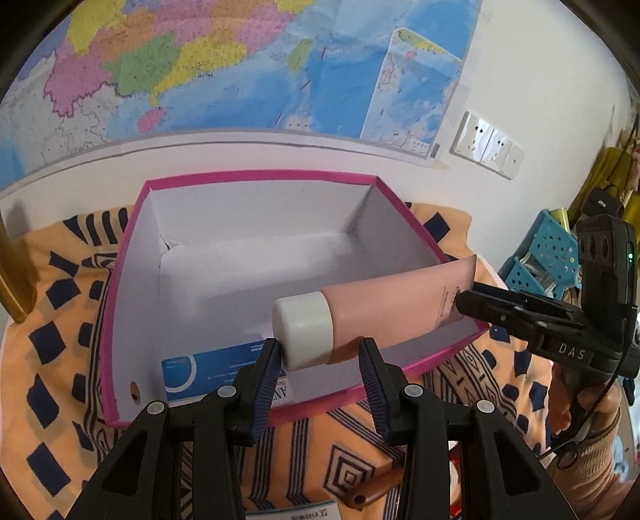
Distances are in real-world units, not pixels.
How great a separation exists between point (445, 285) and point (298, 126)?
0.827ft

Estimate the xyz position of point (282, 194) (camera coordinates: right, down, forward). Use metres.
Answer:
(-0.047, -0.106, 0.284)

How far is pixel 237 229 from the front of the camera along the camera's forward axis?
0.992 ft

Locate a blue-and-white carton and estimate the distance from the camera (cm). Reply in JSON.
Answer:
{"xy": [207, 373], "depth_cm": 18.0}

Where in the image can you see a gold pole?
[15, 280]

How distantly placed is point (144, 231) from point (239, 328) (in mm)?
145

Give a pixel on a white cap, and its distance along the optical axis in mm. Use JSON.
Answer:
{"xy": [305, 332], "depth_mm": 110}

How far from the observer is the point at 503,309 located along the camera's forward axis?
0.442 ft

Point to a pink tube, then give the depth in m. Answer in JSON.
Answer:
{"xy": [391, 308], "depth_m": 0.134}

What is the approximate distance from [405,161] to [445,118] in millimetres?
106

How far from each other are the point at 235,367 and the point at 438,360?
0.171 meters

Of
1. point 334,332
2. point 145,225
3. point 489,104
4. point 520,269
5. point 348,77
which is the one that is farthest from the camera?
point 520,269

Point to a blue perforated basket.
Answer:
(547, 247)

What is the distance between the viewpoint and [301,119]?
0.840 ft

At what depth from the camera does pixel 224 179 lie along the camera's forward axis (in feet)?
0.789

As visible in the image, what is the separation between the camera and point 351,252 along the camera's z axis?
355 millimetres

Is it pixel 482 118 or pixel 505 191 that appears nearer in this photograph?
pixel 482 118

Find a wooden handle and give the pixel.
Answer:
[371,492]

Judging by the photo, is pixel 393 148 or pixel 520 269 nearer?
pixel 393 148

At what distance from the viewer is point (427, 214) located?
0.405 m

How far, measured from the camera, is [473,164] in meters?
0.371

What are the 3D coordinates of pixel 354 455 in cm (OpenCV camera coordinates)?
(3.0, 16.0, 18.5)

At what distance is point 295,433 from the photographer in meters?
0.191
